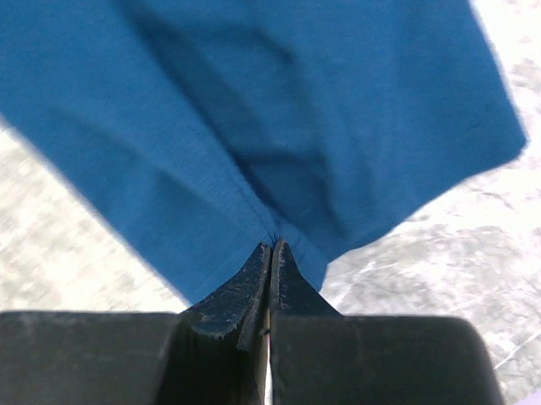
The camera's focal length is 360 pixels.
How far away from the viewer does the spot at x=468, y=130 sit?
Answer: ~180 mm.
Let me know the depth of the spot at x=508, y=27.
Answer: ~177 mm.
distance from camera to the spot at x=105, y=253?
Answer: ~214 mm.
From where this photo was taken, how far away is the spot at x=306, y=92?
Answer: ~170 mm.
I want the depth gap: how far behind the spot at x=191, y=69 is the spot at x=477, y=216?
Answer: ~33 mm.
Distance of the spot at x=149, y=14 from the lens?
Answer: ~165 mm.
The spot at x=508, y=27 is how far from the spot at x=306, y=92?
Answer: ~110 mm.
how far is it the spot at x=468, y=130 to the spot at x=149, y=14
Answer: ~164 mm.
